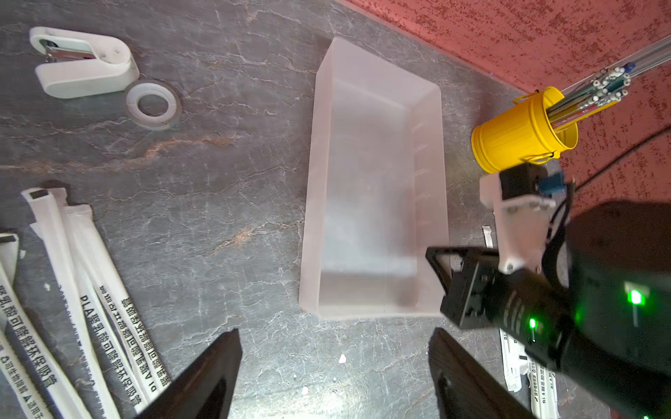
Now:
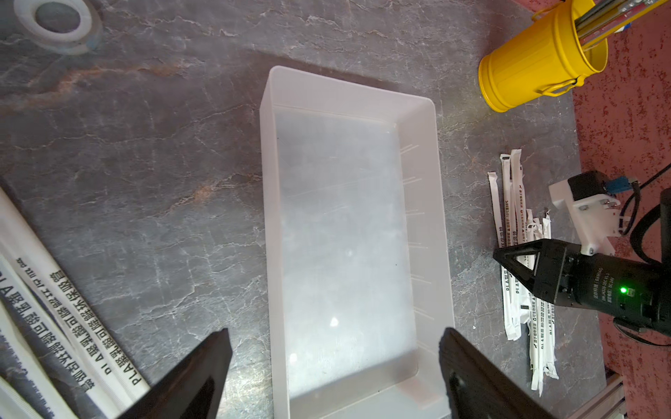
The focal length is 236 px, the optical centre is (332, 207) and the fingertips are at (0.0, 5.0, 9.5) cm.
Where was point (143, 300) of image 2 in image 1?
[186, 327]
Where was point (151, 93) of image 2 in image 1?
[210, 158]
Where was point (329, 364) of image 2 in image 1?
[336, 399]
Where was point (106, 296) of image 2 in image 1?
[158, 322]
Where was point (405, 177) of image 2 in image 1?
[418, 219]
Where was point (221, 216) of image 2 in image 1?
[254, 257]
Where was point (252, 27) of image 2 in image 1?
[288, 107]
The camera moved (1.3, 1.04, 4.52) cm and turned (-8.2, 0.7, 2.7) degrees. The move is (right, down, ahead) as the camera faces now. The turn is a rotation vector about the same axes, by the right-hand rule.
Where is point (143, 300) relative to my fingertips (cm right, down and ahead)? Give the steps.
In image 1: (186, 327)
Lens distortion: small
With the camera's turn undone = (186, 327) rotated by (8.2, -0.7, -2.7) degrees = (196, 294)
Disparity in x = 196 - 143 = 53 px
Pixels from centre = 196 - 332 = -136 px
Depth = (focal length · move right - pixels from centre · move ahead) / disparity = (236 · 1.3 - (-136) · 4.52) / 53 = (306.8 - (-614.72)) / 53 = 921.52 / 53 = 17.4 cm
Right of the camera ≈ -14.0 cm
Down from the camera ≈ 6.4 cm
Offset = (right, down, depth) - fingertips = (-14.0, 6.4, 17.4) - (0.0, 5.0, 9.5) = (-14.0, 1.4, 7.9) cm
Between the fingers? no
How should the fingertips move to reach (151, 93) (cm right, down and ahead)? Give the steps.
In image 1: (210, 158)
Lens distortion: small
With the camera's turn undone = (210, 158) rotated by (8.2, -0.7, -2.7) degrees = (198, 127)
Disparity in x = 198 - 151 = 47 px
Pixels from centre = 198 - 332 = -134 px
Depth = (focal length · move right - pixels from centre · move ahead) / disparity = (236 · 1.3 - (-134) · 4.52) / 47 = (306.8 - (-605.68)) / 47 = 912.48 / 47 = 19.4 cm
Right of the camera ≈ -15.0 cm
Down from the camera ≈ -8.9 cm
Offset = (right, down, depth) - fingertips = (-15.0, -8.9, 19.4) - (0.0, 5.0, 9.5) = (-15.0, -13.9, 9.9) cm
Between the fingers? no
